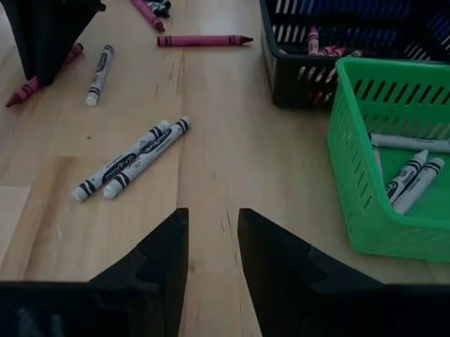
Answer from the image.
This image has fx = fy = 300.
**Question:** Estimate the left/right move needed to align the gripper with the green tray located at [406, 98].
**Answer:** right: 12.9 centimetres

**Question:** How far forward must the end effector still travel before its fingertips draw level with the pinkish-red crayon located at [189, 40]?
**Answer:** 21.5 centimetres

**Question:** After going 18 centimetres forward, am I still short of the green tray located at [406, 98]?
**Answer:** no

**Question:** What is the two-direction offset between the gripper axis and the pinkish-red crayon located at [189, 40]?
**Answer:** left: 1.0 centimetres, up: 7.4 centimetres

